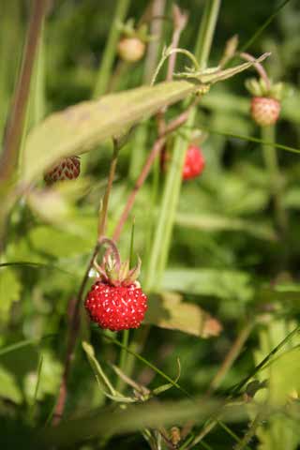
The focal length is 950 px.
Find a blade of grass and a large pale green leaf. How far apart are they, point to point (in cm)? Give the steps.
Blade of grass: at (149, 366), depth: about 19.4 cm
Large pale green leaf: at (106, 119), depth: about 14.5 cm
Gap in the image plane: about 4.5 cm
Depth gap = 19.4 - 14.5 = 4.9 cm
Straight-line distance = sqrt(gap in the image plane^2 + depth gap^2) = sqrt(4.5^2 + 4.9^2) = 6.7 cm
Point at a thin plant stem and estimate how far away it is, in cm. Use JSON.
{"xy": [81, 292], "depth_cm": 19.2}
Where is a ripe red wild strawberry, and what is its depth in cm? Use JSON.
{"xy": [116, 294], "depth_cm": 18.5}
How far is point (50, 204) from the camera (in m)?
0.134
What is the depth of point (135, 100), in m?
0.149
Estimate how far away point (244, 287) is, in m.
0.264
